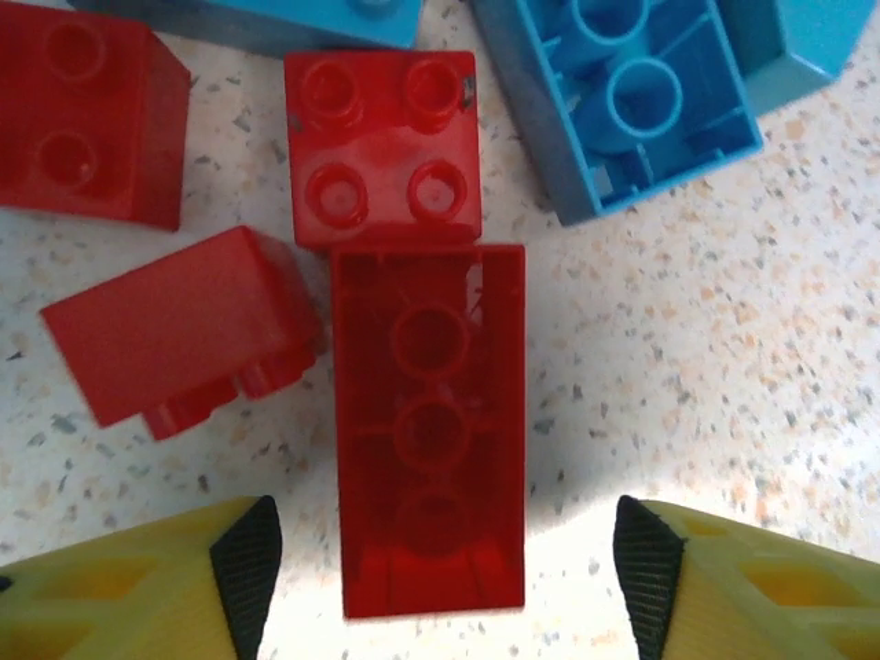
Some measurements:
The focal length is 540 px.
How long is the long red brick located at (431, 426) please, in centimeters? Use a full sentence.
The true length of the long red brick located at (431, 426), not its pixel size, is 6.2 centimeters.
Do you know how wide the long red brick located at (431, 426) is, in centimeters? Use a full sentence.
The long red brick located at (431, 426) measures 3.2 centimeters across.
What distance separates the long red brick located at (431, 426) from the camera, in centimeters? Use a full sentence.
The long red brick located at (431, 426) sits 9.2 centimeters from the camera.
